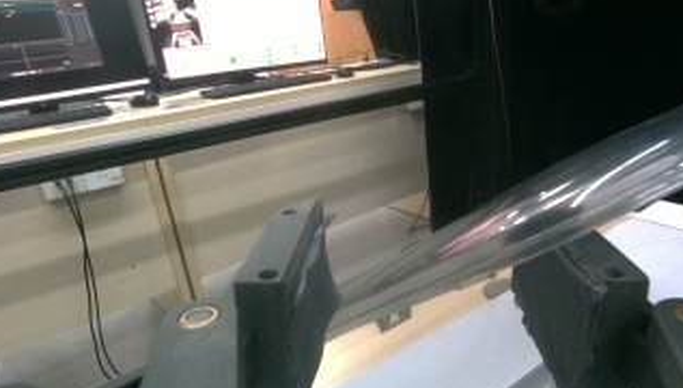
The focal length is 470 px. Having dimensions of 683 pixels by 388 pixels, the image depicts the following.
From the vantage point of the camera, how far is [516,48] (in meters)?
1.318

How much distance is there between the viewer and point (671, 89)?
1103 millimetres

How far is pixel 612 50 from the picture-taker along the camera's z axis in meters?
1.191

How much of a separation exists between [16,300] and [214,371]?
1357 mm

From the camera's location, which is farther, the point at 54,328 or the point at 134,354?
the point at 134,354

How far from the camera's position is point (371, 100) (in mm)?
1177

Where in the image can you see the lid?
[610,177]

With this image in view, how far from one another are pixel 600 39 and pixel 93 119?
138.4cm

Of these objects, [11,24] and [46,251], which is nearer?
[46,251]

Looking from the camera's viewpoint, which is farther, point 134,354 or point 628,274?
point 134,354

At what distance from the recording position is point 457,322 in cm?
35.1

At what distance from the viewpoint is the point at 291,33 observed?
171.3cm

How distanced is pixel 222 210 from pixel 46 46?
0.667 meters

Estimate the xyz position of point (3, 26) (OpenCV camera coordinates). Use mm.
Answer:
(-903, -447, 1330)

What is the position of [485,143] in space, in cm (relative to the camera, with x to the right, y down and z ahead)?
(43.8, -15.3, 139.3)

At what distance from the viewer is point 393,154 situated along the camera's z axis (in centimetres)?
173.9

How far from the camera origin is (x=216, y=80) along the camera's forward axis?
1631 millimetres

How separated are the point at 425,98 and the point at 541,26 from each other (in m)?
0.426
